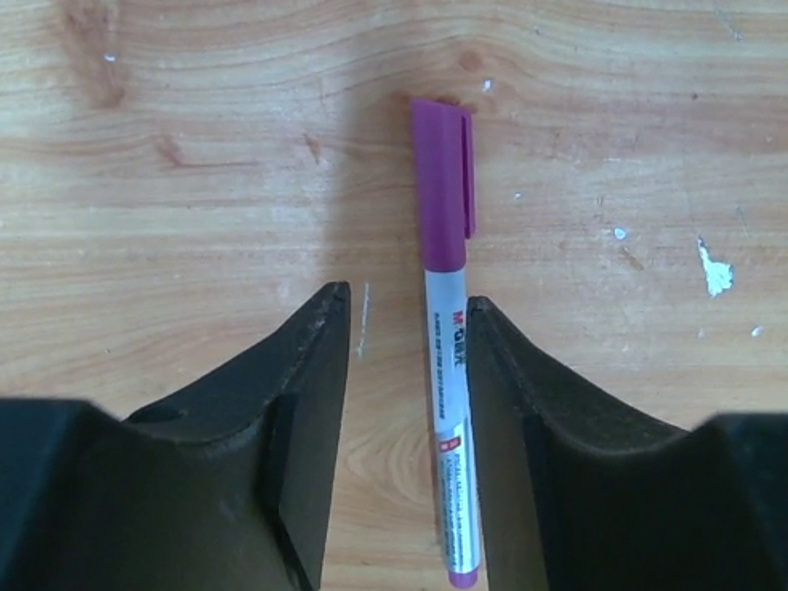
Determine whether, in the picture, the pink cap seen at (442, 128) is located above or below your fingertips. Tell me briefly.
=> In the picture, the pink cap seen at (442, 128) is above the fingertips.
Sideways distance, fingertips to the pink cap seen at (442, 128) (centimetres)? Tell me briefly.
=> 0.8 cm right to line up with the pink cap seen at (442, 128).
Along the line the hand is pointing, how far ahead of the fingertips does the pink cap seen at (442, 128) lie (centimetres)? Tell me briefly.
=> About 3.1 cm, forward only.
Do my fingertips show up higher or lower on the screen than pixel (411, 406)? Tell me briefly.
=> The fingertips are higher in the photo.
